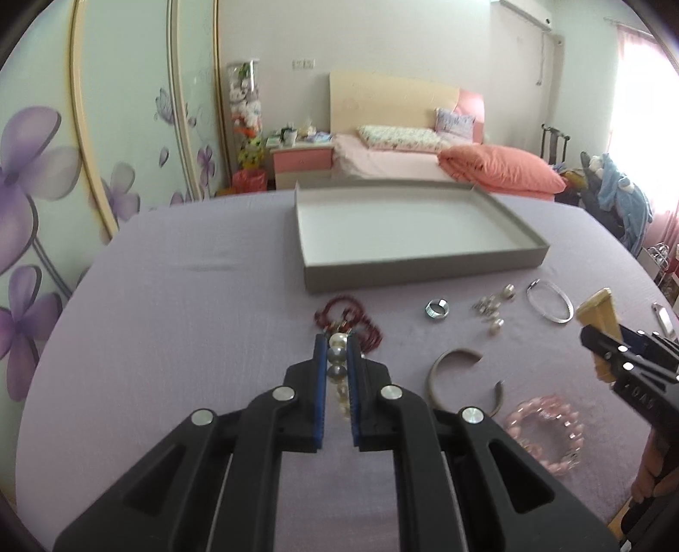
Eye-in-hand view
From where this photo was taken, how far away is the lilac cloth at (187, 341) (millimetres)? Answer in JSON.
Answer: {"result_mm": 205}
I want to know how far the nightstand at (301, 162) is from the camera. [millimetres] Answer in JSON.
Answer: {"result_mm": 1837}
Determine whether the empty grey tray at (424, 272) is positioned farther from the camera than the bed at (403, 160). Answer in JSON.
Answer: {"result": false}
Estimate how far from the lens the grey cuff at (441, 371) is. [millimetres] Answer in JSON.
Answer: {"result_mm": 192}
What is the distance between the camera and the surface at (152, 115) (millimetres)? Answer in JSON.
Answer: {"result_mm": 783}
